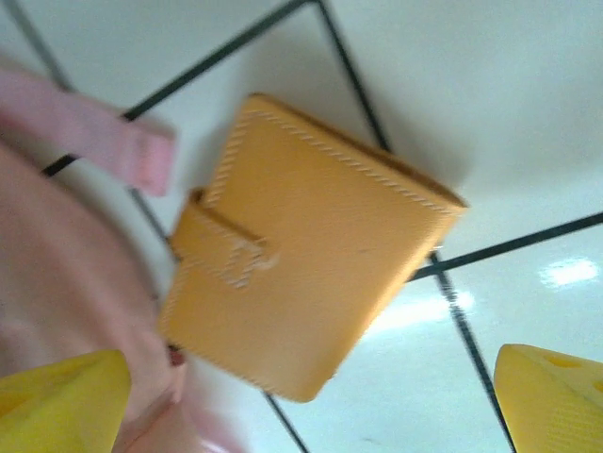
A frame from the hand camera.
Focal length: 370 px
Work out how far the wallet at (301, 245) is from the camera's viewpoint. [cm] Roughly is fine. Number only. 12
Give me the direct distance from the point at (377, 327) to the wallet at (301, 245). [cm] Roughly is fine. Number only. 6
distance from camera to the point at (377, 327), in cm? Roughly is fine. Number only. 15
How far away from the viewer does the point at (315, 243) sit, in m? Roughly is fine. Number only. 0.12
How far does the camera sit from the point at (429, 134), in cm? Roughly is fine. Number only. 12
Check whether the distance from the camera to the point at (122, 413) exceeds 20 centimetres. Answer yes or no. no
